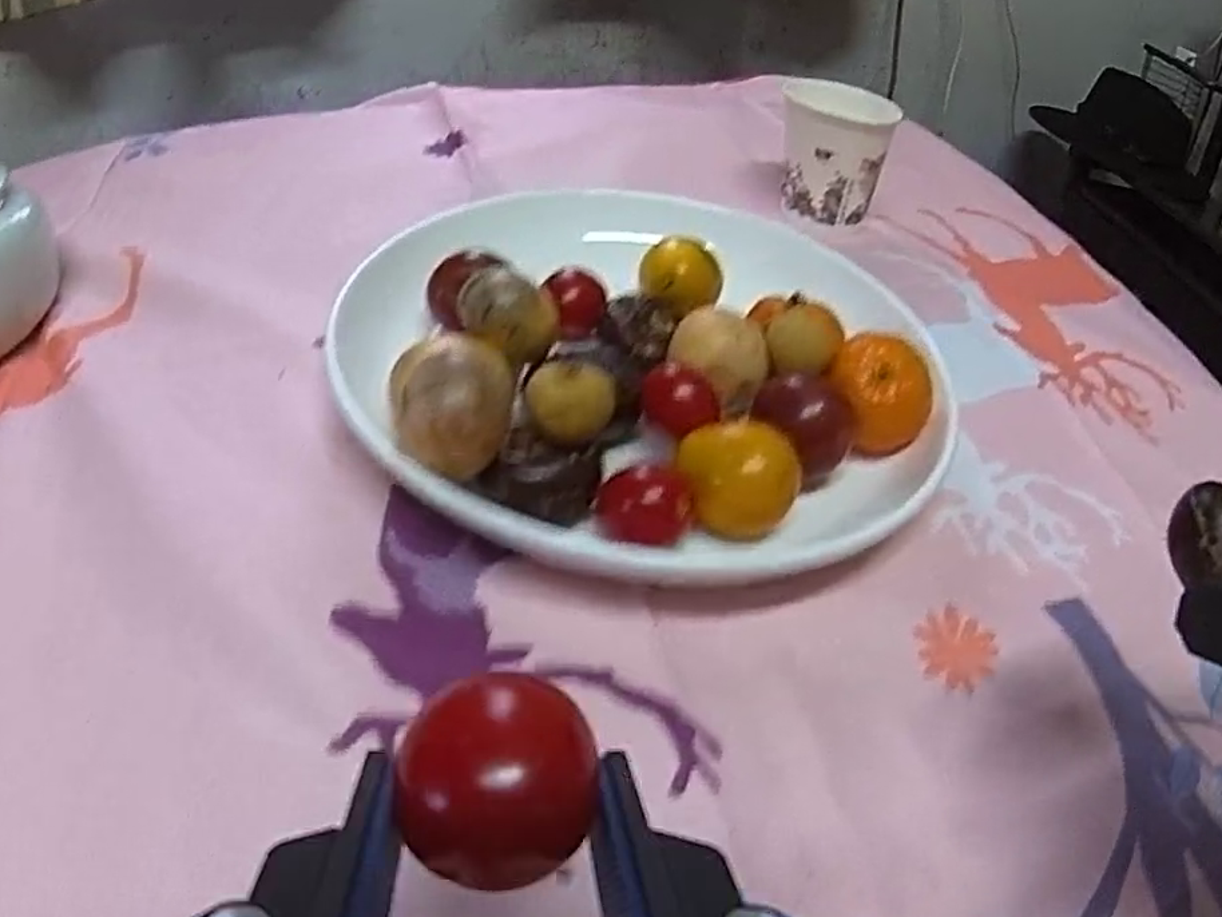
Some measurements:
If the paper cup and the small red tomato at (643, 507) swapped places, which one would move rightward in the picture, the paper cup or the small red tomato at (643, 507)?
the small red tomato
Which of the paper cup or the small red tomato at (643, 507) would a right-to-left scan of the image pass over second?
the small red tomato
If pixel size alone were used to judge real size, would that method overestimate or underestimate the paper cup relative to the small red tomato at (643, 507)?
underestimate
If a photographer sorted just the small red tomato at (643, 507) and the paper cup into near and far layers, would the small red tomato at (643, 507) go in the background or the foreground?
the foreground
